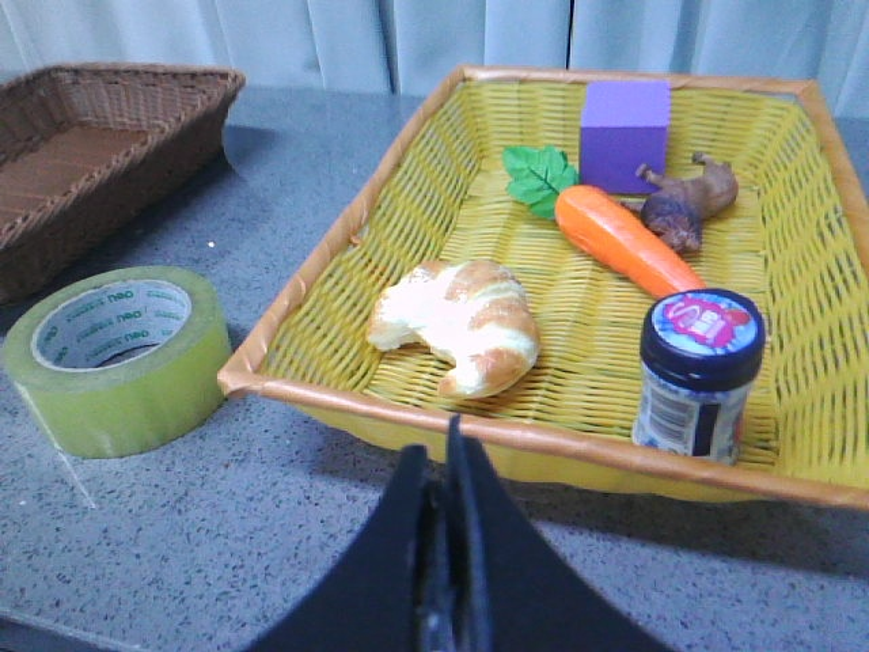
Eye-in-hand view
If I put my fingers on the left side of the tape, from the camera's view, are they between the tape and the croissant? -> no
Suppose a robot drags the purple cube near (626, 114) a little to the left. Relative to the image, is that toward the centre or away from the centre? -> toward the centre
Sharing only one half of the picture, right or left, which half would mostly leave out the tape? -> right
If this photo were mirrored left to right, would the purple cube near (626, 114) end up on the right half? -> no
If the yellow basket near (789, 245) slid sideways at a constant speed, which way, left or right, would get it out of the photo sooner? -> right
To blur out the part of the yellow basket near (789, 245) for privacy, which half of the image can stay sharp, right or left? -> left
